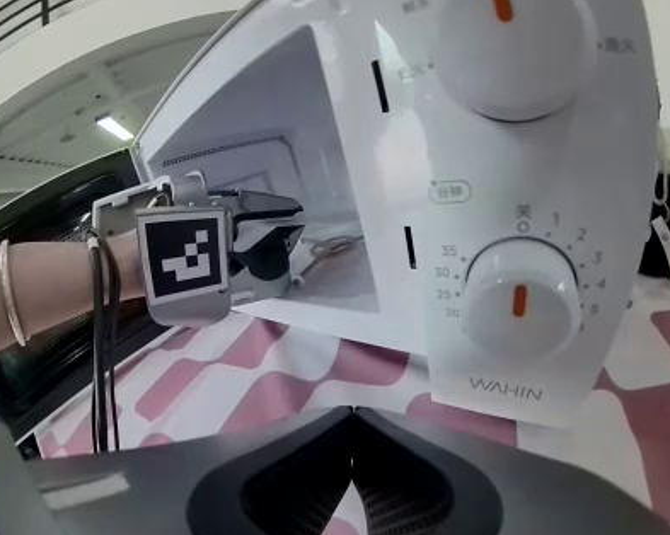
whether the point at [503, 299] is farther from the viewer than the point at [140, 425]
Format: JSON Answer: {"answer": false}
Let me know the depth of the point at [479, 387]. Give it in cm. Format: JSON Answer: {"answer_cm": 10.4}
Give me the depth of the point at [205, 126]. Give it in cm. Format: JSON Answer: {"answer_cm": 23.0}
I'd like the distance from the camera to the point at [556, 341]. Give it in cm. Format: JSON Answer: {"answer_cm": 5.8}
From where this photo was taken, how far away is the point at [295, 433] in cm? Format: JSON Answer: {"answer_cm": 7.9}
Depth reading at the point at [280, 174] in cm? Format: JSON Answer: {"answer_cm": 45.1}
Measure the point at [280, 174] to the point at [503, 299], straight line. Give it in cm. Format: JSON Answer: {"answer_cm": 45.1}
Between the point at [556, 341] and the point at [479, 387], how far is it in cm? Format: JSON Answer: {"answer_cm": 5.9}
